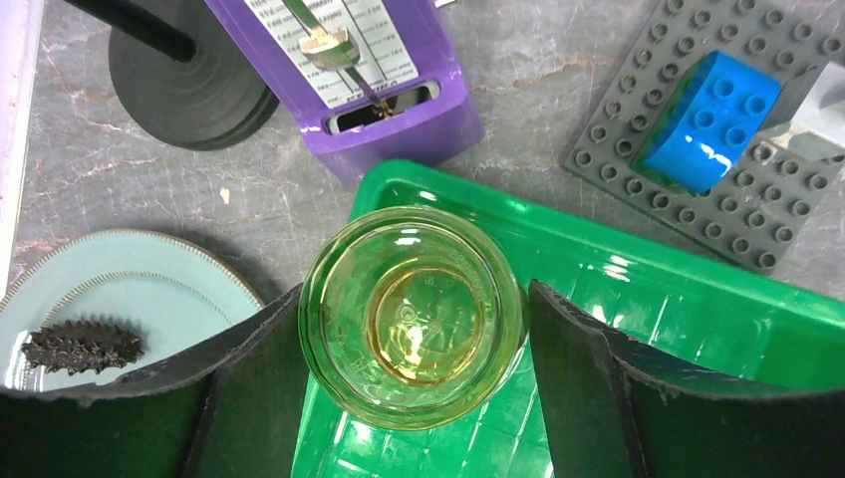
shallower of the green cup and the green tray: The green cup.
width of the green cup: 64 mm.
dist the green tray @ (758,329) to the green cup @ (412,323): 223 mm.
